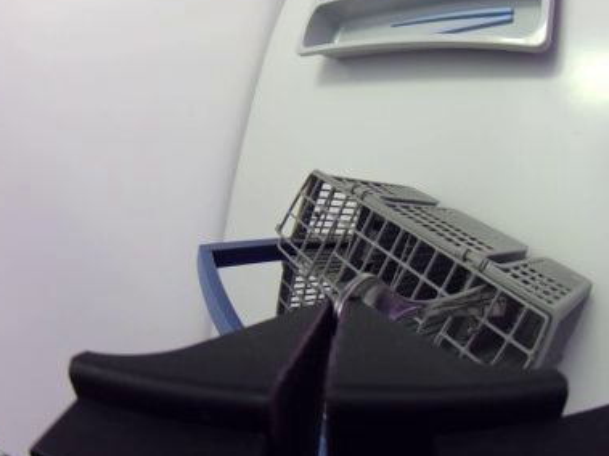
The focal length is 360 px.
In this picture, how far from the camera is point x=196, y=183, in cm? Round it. Depth: 69 cm.
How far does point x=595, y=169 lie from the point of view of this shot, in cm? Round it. 22 cm from the camera.
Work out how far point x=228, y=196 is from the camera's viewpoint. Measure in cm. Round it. I'd say 74 cm.
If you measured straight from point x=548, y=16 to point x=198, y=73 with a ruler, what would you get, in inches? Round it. Approximately 24 in.
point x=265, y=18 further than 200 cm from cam no
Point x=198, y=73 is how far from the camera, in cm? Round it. It's about 65 cm away.
